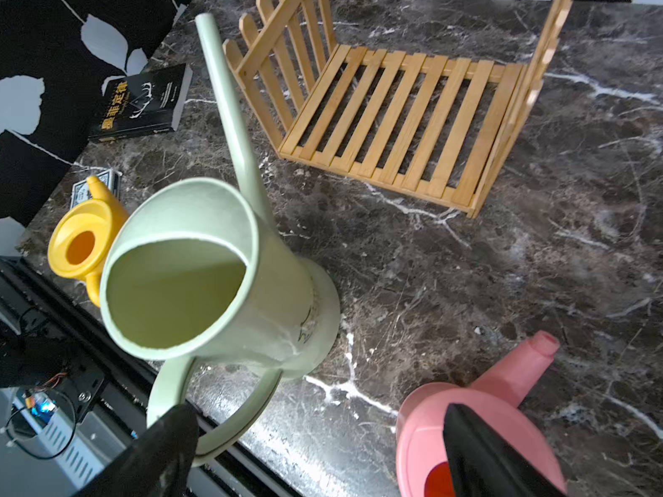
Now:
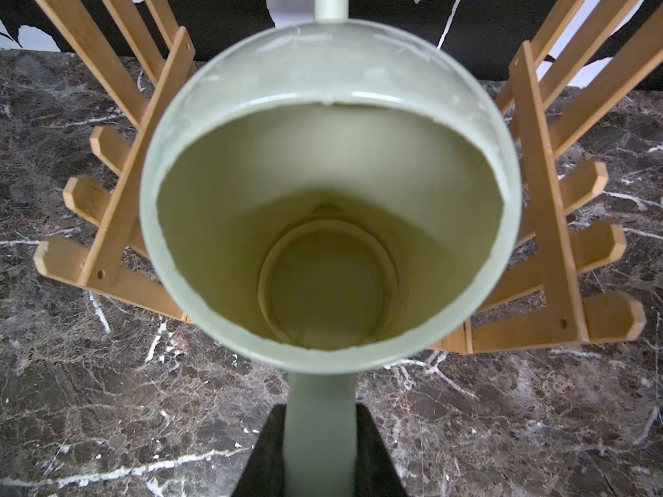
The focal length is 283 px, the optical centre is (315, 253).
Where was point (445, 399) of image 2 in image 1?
[443, 242]
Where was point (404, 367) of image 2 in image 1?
[419, 215]
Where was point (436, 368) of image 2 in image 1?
[444, 221]
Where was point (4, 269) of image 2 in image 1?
[191, 114]
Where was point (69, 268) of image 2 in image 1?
[234, 61]
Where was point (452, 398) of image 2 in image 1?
[449, 243]
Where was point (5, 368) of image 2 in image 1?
[182, 164]
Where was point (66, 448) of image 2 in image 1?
hidden
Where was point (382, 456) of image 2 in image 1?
on the gripper
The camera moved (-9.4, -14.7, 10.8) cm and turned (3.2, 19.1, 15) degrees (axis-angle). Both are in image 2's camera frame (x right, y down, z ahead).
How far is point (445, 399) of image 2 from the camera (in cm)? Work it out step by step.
Match in image 1: (443, 242)
Lens distortion: small, but non-square pixels can throw off triangulation
Estimated depth ≈ 26.9 cm
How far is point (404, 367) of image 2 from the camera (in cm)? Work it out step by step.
Match in image 1: (419, 215)
Lens distortion: small, but non-square pixels can throw off triangulation
Estimated depth ≈ 27.9 cm
